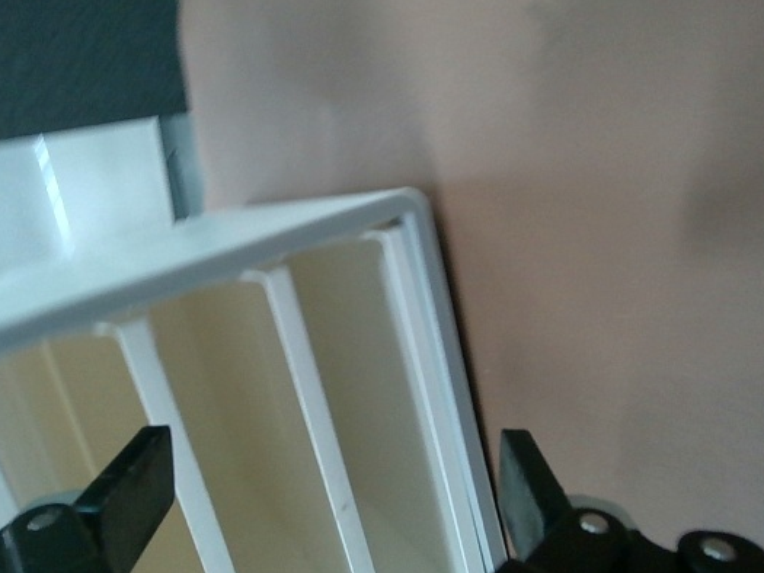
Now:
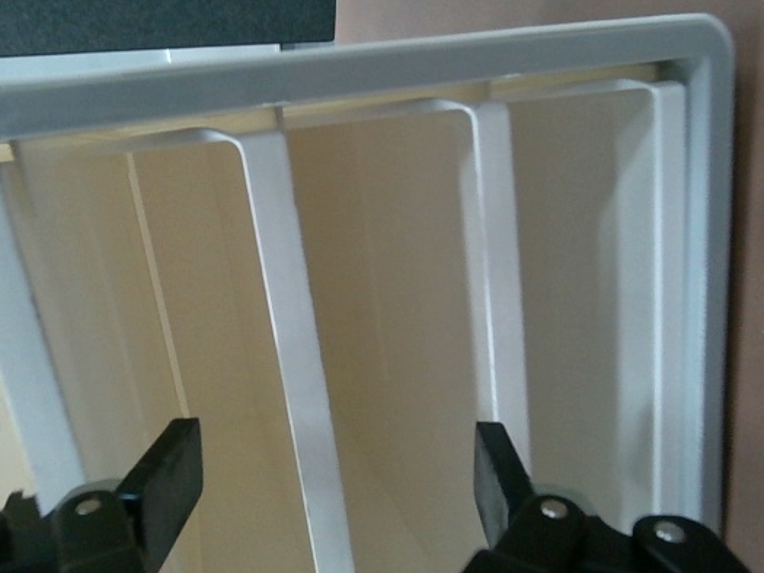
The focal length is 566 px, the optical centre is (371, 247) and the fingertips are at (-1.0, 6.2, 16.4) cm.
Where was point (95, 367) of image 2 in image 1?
[36, 487]
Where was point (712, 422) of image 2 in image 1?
[471, 437]
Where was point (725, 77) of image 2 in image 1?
[425, 221]
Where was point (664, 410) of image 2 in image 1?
[438, 434]
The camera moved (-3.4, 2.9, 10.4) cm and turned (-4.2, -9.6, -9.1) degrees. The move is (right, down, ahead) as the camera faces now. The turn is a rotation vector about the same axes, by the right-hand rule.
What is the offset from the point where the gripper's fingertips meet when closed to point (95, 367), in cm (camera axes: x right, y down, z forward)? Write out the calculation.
In image 1: (36, 487)
Lens distortion: small, but the shift is too small to rely on once the turn is undone
Depth by eye ≈ 16.1 cm
Right of the camera = (x - centre x) × depth / focal length = (95 - 371) × 16.1 / 566 = -7.9 cm
Down from the camera = (y - centre y) × depth / focal length = (367 - 247) × 16.1 / 566 = 3.4 cm
From the fingertips = (right, down, depth) - fingertips = (-7.9, 3.4, 16.1) - (-1.0, 6.2, 16.4) = (-6.9, -2.8, -0.3) cm
Between the fingers? no
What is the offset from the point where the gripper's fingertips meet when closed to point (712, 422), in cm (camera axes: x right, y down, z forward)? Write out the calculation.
In image 1: (471, 437)
Lens distortion: small
Without the rotation = (471, 437) rotated by (4.2, 9.6, 9.1) degrees = (540, 420)
Disparity in x = 540 - 712 = -172 px
Pixels from centre = 540 - 371 = 169 px
Depth = (focal length × move right - pixels from centre × move ahead) / disparity = (566 × (-3.4) - 169 × 10.4) / (-172) = (-1924.4 - 1757.6) / (-172) = -3682 / (-172) = 21.4 cm
Right of the camera ≈ 13.1 cm
Down from the camera ≈ 6.7 cm
From the fingertips = (right, down, depth) - fingertips = (13.1, 6.7, 21.4) - (-1.0, 6.2, 16.4) = (14.1, 0.5, 5.0) cm
Between the fingers? no
